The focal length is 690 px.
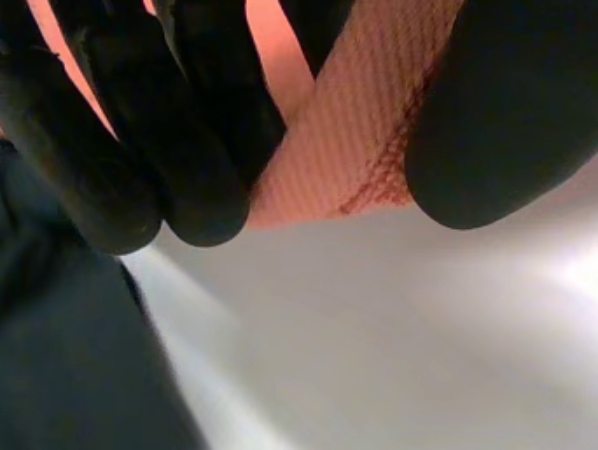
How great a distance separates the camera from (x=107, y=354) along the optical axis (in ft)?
0.751

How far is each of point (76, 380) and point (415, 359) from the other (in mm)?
114

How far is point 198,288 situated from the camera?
232 millimetres

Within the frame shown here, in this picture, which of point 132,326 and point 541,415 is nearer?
point 541,415

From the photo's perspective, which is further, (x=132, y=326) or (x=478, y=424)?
(x=132, y=326)

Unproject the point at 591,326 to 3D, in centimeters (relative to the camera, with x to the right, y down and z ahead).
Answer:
(7.7, 2.7, 18.1)

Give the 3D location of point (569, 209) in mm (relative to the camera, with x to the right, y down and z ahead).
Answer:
(76, -4, 196)

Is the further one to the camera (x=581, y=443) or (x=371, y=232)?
(x=371, y=232)

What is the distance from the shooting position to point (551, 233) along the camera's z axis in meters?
0.195

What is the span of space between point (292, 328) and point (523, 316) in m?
0.069

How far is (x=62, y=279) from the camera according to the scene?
257mm

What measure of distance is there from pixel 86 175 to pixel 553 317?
5.14 inches

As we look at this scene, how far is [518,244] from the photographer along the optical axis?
19.8 cm

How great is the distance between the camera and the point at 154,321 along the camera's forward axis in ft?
0.761

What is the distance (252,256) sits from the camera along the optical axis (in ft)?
0.756

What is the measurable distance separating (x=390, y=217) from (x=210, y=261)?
6.4cm

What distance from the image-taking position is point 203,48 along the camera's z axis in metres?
0.134

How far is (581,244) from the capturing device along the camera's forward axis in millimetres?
191

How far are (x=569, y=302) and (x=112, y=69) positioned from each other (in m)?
0.133

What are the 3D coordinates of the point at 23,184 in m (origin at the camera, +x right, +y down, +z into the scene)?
(-0.112, -0.016, 0.276)

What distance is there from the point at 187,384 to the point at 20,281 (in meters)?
0.088
